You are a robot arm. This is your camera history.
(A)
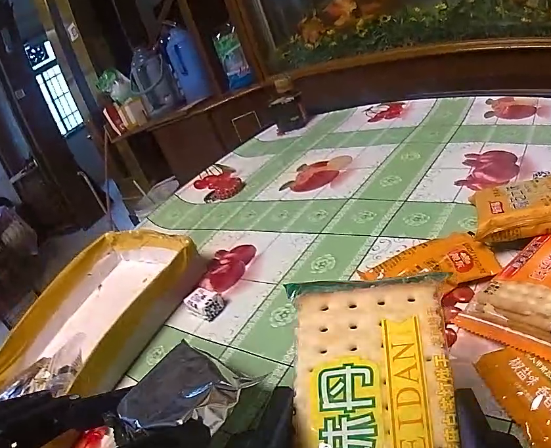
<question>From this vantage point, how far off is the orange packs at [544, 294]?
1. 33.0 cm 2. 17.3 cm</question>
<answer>2.</answer>
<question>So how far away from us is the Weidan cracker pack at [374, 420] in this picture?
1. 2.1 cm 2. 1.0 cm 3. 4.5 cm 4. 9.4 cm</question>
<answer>4.</answer>
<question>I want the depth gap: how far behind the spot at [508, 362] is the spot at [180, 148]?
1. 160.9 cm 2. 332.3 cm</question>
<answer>1.</answer>
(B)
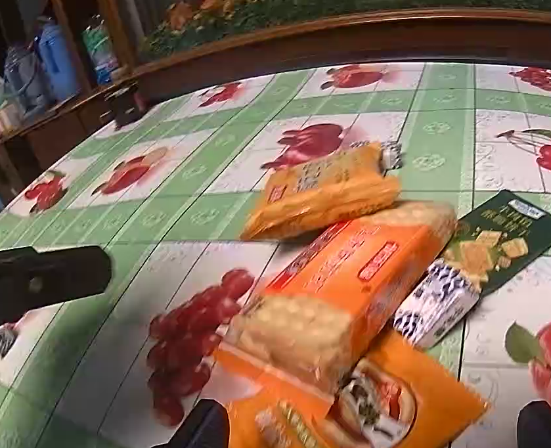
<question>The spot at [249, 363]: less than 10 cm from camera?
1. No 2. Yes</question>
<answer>1.</answer>
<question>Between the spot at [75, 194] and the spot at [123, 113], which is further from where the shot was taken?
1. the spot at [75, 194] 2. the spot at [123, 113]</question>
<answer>2.</answer>
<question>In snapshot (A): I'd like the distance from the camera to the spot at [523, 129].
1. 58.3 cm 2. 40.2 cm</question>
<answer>2.</answer>
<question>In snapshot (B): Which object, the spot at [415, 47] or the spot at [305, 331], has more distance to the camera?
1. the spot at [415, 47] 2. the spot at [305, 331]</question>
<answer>1.</answer>
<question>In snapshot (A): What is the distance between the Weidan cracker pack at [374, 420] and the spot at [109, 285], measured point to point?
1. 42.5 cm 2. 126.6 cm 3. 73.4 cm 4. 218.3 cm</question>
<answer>1.</answer>
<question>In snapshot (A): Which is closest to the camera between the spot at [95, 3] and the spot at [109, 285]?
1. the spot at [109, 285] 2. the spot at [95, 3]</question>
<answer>1.</answer>
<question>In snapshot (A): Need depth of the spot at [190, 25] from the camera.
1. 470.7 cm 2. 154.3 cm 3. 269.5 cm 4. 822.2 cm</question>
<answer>2.</answer>
